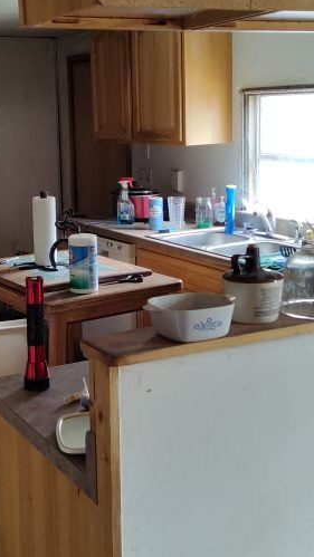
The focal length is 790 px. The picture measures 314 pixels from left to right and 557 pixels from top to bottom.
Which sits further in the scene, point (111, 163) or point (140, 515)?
point (111, 163)

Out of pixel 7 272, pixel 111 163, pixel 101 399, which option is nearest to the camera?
pixel 101 399

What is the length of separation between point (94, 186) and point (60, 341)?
328 cm

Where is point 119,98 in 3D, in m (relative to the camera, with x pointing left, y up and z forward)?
(0.24, 1.14, 4.94)

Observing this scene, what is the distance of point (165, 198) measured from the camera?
17.2 ft

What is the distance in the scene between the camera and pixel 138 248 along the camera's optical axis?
173 inches

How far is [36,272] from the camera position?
130 inches

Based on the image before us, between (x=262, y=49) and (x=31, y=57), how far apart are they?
266 cm

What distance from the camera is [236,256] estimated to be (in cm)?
165

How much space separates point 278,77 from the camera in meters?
4.16

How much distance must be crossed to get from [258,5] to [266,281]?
1.83 feet

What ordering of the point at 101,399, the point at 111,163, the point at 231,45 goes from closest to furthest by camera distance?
the point at 101,399
the point at 231,45
the point at 111,163

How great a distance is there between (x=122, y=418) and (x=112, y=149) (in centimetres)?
473

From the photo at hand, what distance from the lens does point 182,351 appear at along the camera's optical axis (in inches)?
57.5

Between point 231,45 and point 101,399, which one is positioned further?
point 231,45

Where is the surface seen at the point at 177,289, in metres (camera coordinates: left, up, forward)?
(-0.08, -0.04, 3.25)

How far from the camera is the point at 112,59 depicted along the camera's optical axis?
4.94 m

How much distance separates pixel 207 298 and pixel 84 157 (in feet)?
16.0

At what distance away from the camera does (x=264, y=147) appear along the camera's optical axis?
442 cm

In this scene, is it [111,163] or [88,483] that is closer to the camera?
[88,483]

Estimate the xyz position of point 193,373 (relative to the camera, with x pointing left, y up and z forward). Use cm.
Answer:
(-7, -18, 150)

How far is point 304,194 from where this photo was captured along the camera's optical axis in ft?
13.6

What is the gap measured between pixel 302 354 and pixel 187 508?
384mm
